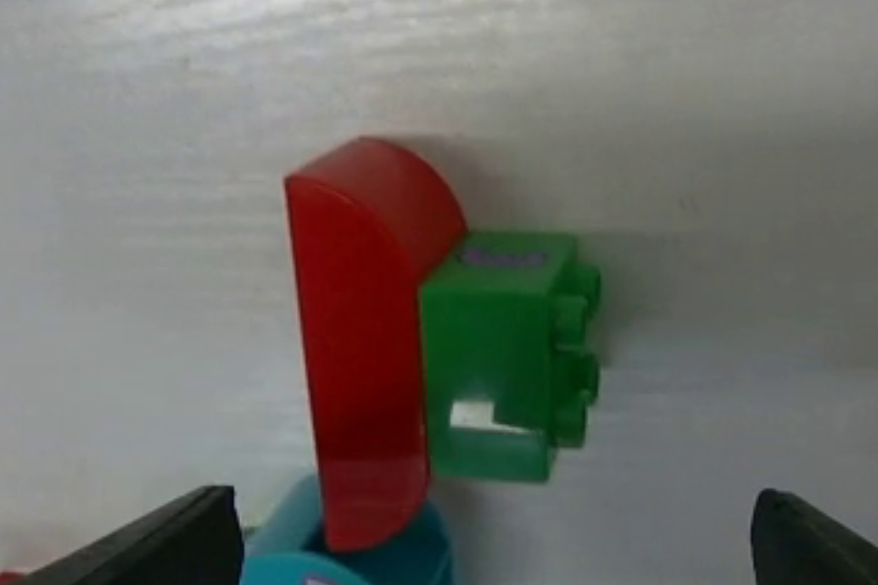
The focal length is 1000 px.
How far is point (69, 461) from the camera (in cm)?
21.0
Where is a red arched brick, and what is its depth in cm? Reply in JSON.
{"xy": [362, 331], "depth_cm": 14.9}
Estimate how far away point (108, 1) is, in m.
0.17
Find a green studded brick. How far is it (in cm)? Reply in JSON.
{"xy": [510, 357], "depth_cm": 14.7}
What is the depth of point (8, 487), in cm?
21.6
